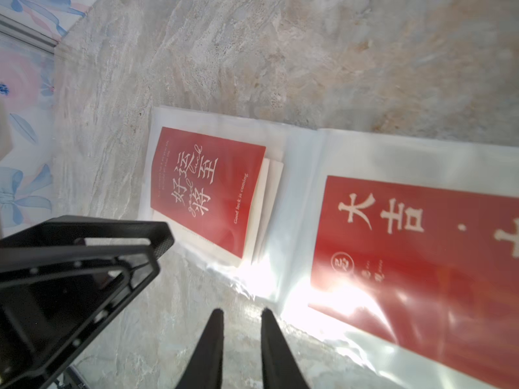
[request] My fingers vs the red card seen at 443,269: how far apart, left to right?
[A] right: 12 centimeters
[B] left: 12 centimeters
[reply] A
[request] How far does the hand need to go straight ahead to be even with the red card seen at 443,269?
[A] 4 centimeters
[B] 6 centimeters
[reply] A
